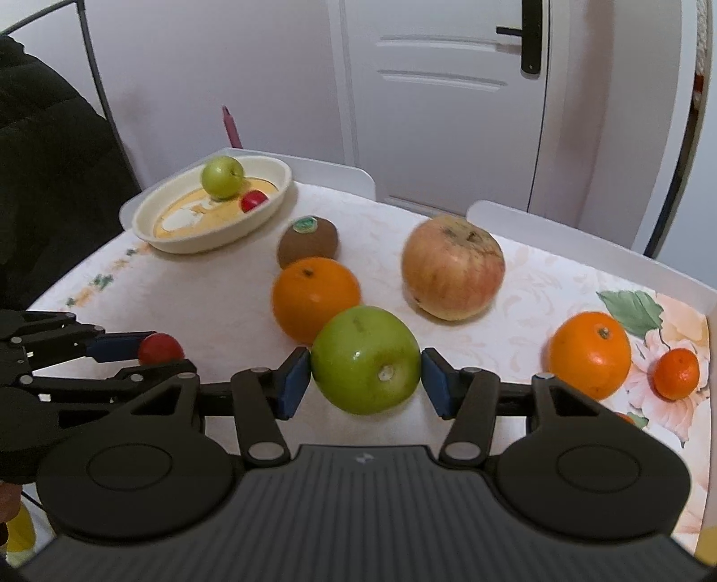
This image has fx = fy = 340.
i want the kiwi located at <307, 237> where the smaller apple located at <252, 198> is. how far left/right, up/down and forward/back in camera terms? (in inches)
Left: 2.9 inches, up: 2.0 inches and forward: 2.9 inches
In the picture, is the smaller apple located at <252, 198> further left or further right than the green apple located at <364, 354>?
Left
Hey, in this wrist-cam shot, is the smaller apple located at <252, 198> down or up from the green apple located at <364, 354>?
Up
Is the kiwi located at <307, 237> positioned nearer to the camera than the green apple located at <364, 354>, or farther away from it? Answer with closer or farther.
Farther
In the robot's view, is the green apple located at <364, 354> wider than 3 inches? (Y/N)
N
